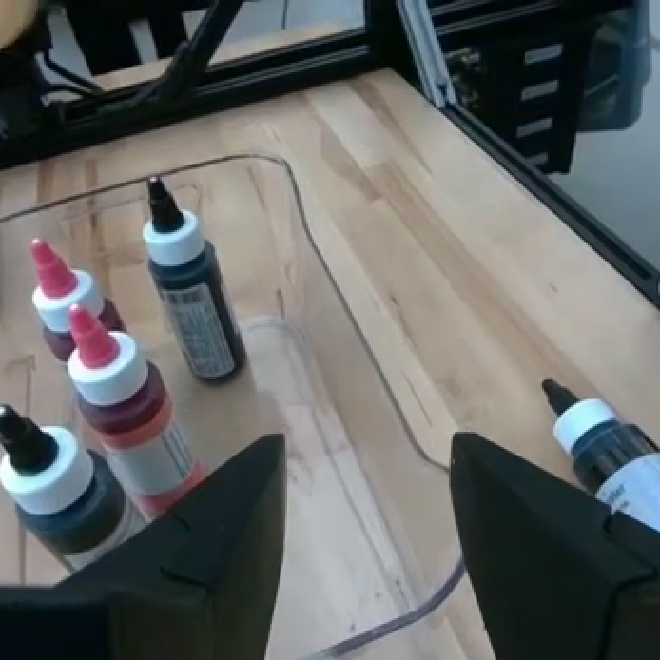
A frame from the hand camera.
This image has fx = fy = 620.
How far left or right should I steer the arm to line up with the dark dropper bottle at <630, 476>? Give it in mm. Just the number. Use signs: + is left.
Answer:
-116
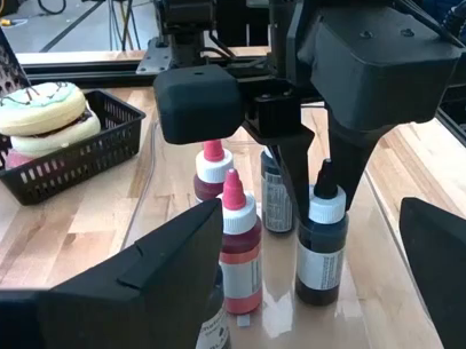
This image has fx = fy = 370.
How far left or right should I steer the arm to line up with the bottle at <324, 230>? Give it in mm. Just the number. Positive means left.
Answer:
-18
